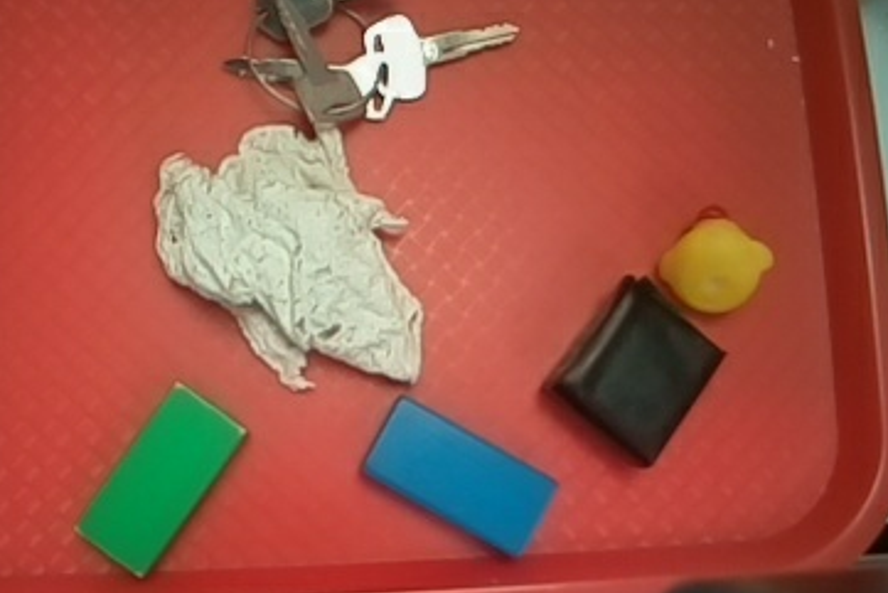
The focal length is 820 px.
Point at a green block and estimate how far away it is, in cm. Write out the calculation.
Pixel: (161, 481)
Opposite edges: (108, 556), (215, 406)
Size in pixels = sqrt((215 - 108)^2 + (556 - 406)^2) = 184 px
Real size ≈ 6.2 cm
Distance = focal length * real size / size in pixels = 820 * 6.2 / 184 = 27.6 cm
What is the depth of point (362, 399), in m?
0.287
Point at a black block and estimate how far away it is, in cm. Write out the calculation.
Pixel: (635, 367)
Opposite edges: (595, 427), (683, 314)
Size in pixels = sqrt((683 - 595)^2 + (427 - 314)^2) = 143 px
Real size ≈ 4.9 cm
Distance = focal length * real size / size in pixels = 820 * 4.9 / 143 = 28.1 cm
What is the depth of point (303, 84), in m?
0.290
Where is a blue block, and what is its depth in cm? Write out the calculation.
Pixel: (456, 473)
Opposite edges: (379, 431), (539, 523)
Size in pixels = sqrt((539 - 379)^2 + (523 - 431)^2) = 185 px
Real size ≈ 6.2 cm
Distance = focal length * real size / size in pixels = 820 * 6.2 / 185 = 27.5 cm
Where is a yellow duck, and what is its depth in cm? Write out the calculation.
Pixel: (717, 266)
Opposite edges: (680, 303), (749, 234)
Size in pixels = sqrt((749 - 680)^2 + (303 - 234)^2) = 98 px
Real size ≈ 3.2 cm
Distance = focal length * real size / size in pixels = 820 * 3.2 / 98 = 26.8 cm
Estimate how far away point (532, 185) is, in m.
0.295
